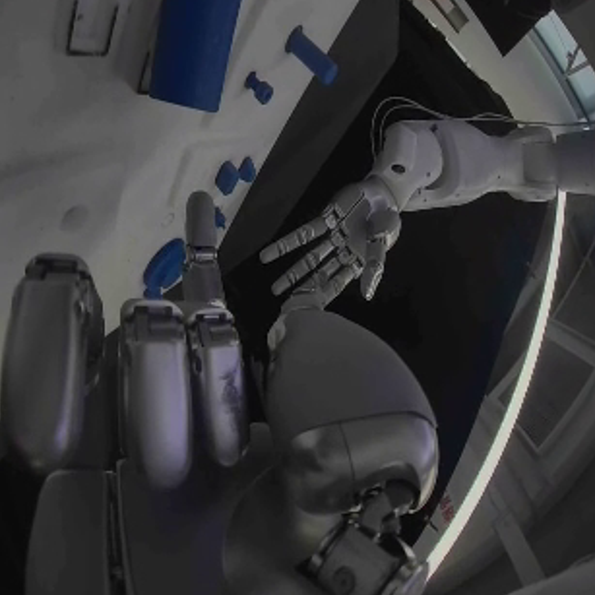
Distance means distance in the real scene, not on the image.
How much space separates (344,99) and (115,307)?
0.46 meters

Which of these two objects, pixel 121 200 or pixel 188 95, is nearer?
pixel 188 95

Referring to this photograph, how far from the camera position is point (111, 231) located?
148 millimetres

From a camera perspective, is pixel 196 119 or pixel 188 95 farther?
pixel 196 119

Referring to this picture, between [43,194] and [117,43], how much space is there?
2.63 inches

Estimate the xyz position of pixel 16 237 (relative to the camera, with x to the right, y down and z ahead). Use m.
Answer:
(-0.133, -0.021, 0.075)

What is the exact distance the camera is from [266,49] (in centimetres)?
15.7

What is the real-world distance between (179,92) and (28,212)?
87 mm

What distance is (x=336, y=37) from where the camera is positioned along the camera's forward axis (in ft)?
0.78

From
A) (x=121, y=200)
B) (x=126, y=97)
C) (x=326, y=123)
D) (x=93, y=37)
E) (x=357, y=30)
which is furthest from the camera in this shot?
(x=326, y=123)

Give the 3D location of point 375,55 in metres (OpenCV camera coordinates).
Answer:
(0.156, -0.345, 0.388)

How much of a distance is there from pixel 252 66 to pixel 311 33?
7.8cm

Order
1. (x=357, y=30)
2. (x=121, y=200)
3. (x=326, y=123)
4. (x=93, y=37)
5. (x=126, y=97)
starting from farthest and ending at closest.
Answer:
(x=326, y=123)
(x=357, y=30)
(x=121, y=200)
(x=126, y=97)
(x=93, y=37)

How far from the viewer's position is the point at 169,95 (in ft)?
0.29

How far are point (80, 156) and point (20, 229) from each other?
0.147ft

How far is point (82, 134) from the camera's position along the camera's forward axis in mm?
89

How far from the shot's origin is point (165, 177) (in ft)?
0.57

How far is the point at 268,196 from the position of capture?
467 mm

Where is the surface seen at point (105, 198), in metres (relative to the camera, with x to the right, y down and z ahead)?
(-0.112, -0.047, 0.121)

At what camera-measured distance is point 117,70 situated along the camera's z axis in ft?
0.27

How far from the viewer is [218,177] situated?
0.764 feet

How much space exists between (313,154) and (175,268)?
1.234 feet

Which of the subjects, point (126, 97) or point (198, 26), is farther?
point (126, 97)
